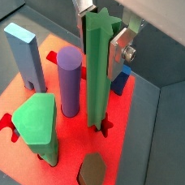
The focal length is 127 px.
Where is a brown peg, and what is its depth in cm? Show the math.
Pixel: (92, 171)
Edge pixels: (79, 170), (105, 170)
Size in pixels = 105 - 79 = 26 px
Physical size: about 3.1 cm
Distance from the camera = focal length * physical size / size in pixels = 127 * 3.1 / 26 = 15.1 cm
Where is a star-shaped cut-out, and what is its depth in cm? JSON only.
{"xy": [105, 126], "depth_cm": 23.5}
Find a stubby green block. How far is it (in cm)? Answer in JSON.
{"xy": [38, 122], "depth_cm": 11.9}
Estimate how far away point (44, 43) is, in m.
0.304
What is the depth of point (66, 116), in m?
0.229
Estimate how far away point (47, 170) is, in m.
0.189
